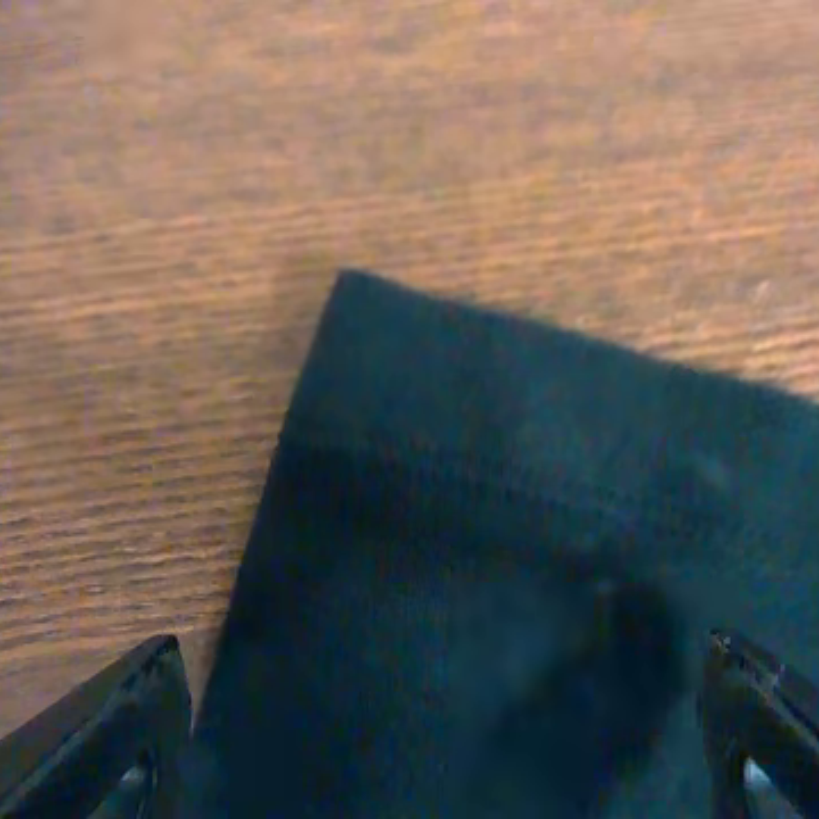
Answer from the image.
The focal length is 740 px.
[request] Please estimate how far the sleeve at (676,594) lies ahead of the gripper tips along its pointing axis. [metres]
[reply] 0.015
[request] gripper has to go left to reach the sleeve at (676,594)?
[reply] No
